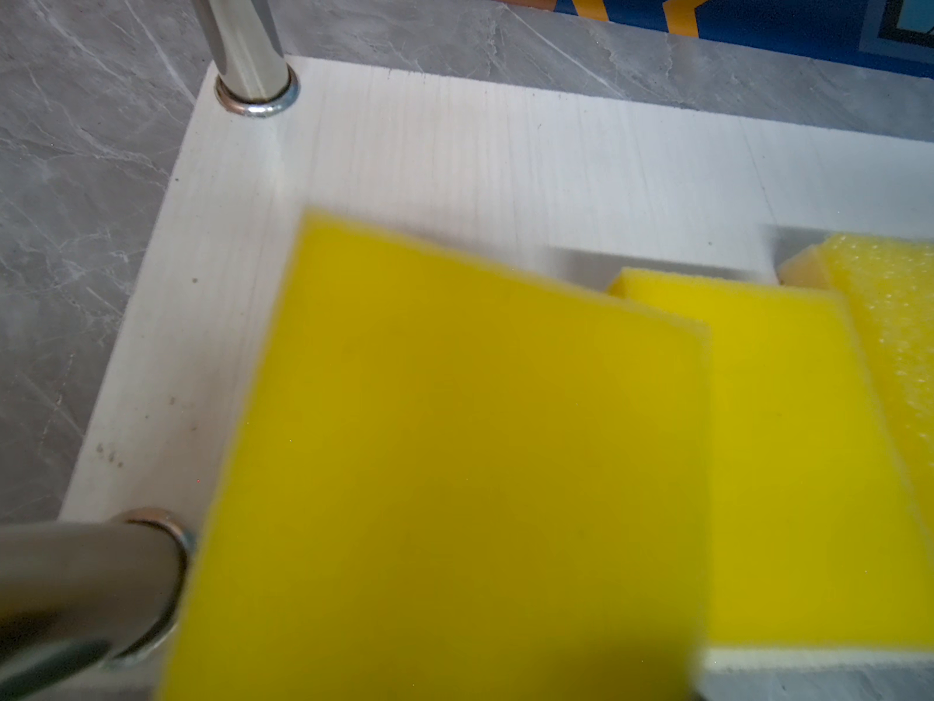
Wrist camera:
Query: Tell me how to nudge the arm so it's aiming right at the chrome post at [256, 83].
Result: The horizontal and vertical correction to target the chrome post at [256, 83] is 0.065 meters left and 0.103 meters up.
Query: Forward gap along the tool axis between gripper tips and the coarse yellow sponge at [894, 293]?
Result: Projected onto the approach axis, the distance from the fingertips to the coarse yellow sponge at [894, 293] comes to 0.057 meters.
Query: Question for the scene: gripper goes 0.053 meters ahead in its facing direction — is the chrome post at [256, 83] still beyond it? True or false?
Result: true
